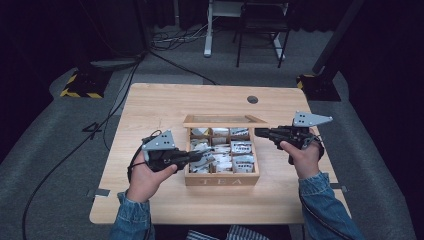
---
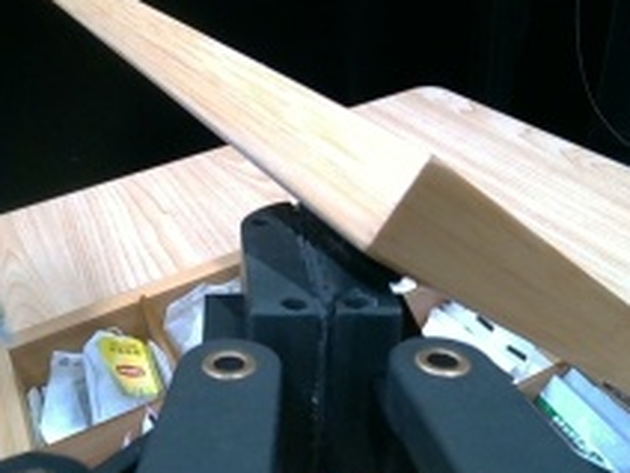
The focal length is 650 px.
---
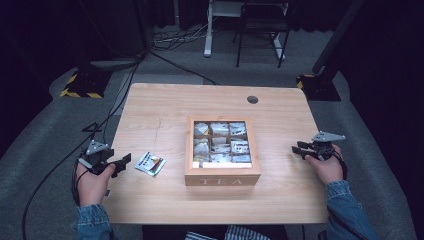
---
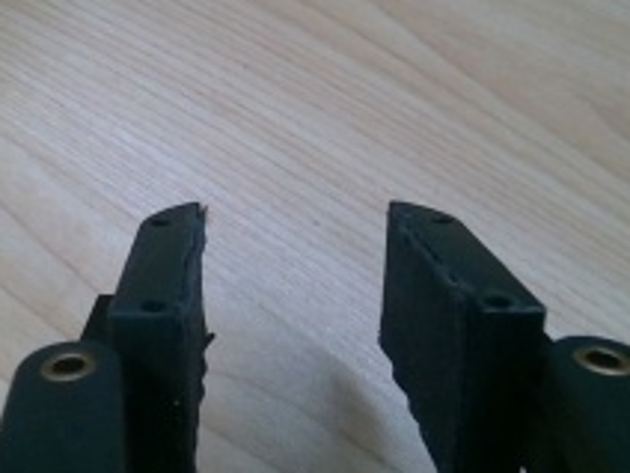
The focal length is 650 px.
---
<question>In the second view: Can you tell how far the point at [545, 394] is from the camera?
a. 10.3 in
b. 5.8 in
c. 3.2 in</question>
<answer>a</answer>
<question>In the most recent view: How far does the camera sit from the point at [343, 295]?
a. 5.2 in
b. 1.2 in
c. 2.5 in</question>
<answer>a</answer>
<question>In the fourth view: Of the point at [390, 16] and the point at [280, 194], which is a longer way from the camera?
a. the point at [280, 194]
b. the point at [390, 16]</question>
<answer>b</answer>
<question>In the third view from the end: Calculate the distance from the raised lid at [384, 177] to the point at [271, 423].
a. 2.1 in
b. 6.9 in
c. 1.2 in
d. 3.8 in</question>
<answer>c</answer>
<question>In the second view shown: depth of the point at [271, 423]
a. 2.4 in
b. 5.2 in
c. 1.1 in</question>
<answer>a</answer>
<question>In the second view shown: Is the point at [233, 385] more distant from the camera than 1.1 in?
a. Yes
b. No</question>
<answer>a</answer>
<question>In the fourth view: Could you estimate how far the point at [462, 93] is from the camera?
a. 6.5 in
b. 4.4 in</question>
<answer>a</answer>
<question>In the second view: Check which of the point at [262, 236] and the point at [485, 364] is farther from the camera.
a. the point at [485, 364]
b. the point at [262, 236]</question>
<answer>b</answer>
